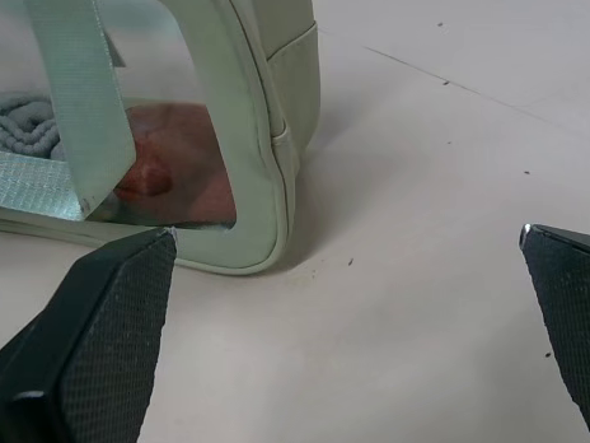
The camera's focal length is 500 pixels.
nearer to lens (the point at (290, 372) / the point at (557, 110))	the point at (290, 372)
camera depth of the point at (164, 231)	10 cm
3D dist the point at (237, 306) to the point at (432, 225)	9 cm
